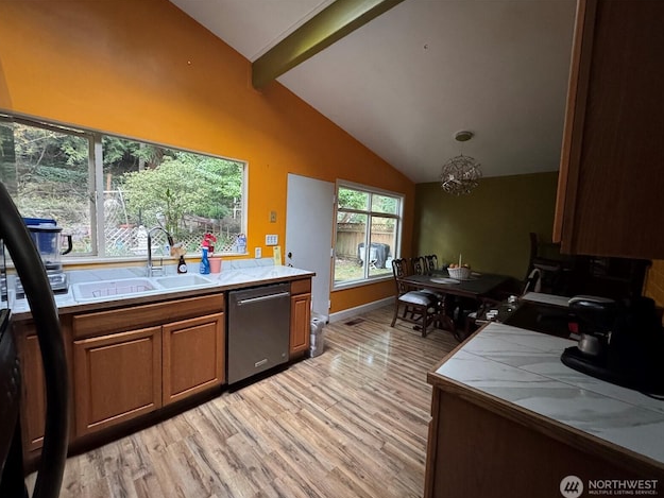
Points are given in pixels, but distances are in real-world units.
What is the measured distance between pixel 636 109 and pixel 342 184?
10.5ft

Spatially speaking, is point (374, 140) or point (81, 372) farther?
point (374, 140)

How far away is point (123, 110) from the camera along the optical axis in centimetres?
195

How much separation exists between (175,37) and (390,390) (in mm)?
3293

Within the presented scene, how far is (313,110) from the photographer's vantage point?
3.26 meters

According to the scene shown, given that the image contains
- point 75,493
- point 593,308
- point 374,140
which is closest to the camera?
point 593,308

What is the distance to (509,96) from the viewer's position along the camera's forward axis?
2.66 metres

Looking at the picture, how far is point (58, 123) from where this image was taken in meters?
1.73

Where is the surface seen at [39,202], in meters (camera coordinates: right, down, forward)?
(-1.85, -0.30, 1.74)

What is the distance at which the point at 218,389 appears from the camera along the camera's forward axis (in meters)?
2.11

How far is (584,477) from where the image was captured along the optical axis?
716 millimetres

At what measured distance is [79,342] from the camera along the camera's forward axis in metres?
1.45

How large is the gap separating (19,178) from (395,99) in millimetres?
3083

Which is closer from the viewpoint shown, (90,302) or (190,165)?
(90,302)

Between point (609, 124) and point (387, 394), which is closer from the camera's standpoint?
point (609, 124)

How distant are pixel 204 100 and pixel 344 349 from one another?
8.88ft

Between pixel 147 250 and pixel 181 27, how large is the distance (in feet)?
5.89

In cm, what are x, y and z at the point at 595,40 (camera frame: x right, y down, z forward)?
(61, -48, 64)

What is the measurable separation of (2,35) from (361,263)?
394 cm

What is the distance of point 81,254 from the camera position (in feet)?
6.18

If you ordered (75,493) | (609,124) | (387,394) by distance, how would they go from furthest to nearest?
(387,394)
(75,493)
(609,124)

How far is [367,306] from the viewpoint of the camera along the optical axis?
4.31 metres

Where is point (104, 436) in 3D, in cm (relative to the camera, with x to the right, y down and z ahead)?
(-136, 113, 164)
